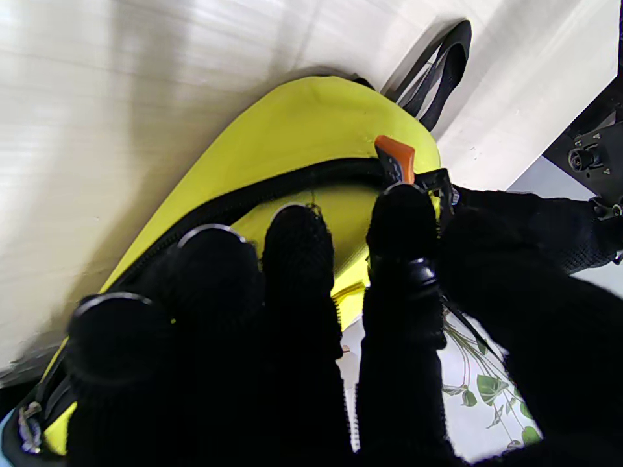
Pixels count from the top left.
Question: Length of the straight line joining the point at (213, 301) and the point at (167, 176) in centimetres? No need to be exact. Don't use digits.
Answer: ten centimetres

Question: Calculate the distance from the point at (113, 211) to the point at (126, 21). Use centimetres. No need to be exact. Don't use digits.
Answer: eight centimetres

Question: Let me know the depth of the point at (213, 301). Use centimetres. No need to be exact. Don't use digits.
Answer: seven centimetres

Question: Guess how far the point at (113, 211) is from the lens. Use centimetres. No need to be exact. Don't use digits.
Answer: fifteen centimetres

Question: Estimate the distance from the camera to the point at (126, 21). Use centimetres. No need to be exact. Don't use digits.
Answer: ten centimetres

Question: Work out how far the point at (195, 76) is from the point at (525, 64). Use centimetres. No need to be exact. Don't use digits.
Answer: thirty-four centimetres

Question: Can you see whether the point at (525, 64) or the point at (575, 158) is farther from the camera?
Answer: the point at (525, 64)

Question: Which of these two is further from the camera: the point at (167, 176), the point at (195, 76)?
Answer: the point at (167, 176)

